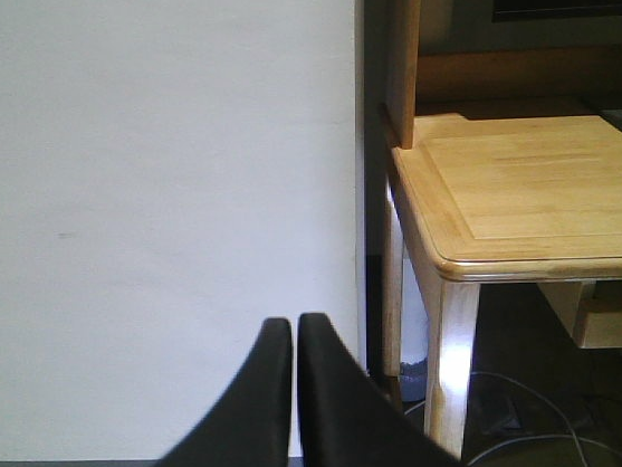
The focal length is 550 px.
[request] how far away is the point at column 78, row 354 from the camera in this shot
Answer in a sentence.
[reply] The depth of the point at column 78, row 354 is 96.1 cm.
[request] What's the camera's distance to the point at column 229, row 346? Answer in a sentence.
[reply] The range from the camera to the point at column 229, row 346 is 94.7 cm.
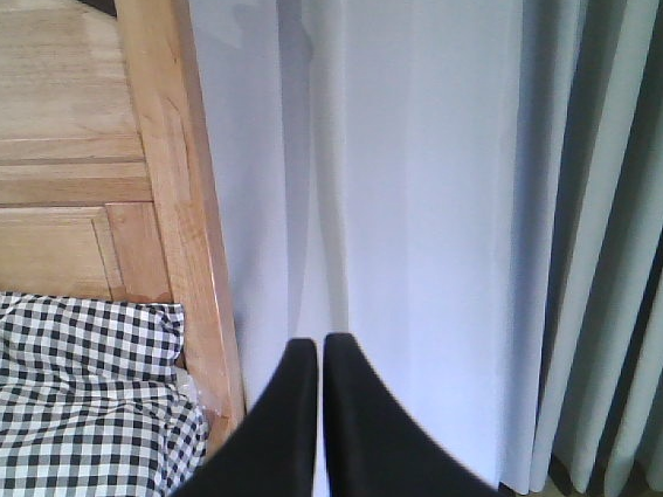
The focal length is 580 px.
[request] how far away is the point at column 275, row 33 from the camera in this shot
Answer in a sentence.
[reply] The depth of the point at column 275, row 33 is 74.4 cm.
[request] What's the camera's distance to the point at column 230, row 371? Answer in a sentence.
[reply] The range from the camera to the point at column 230, row 371 is 83.4 cm.
